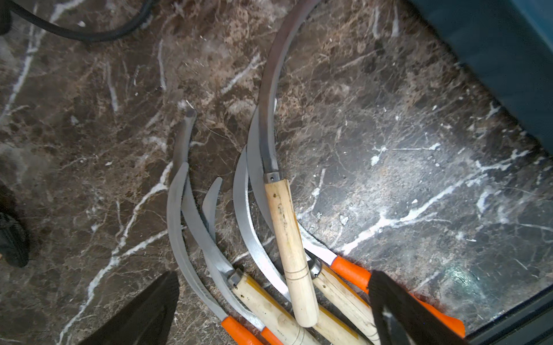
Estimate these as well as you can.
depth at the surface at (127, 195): 0.20 m.
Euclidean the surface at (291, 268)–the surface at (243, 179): 0.09 m.
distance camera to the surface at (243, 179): 0.19 m.
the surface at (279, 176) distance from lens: 0.18 m.
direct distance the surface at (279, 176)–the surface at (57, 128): 0.23 m.
